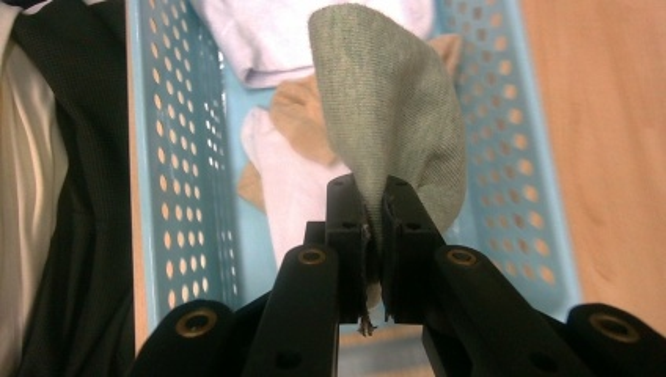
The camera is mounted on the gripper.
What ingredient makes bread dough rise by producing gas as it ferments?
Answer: Yeast
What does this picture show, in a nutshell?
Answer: It shows a black gripper holding a grayish-green knitted item over a light blue basket of cloth pieces.
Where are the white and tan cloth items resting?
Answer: They are inside the light blue plastic basket.
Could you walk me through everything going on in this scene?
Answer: A black gripper is pinching a grayish-green piece of knitted fabric that looks like a sock. Below it is a light blue plastic basket with holes in its sides, holding some white and tan cloth items. Dark and cream-colored fabric lies to the left, and a light wood-toned surface shows on the right.
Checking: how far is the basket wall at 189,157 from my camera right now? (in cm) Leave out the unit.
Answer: 21.5
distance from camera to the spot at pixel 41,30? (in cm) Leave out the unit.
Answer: 25.7
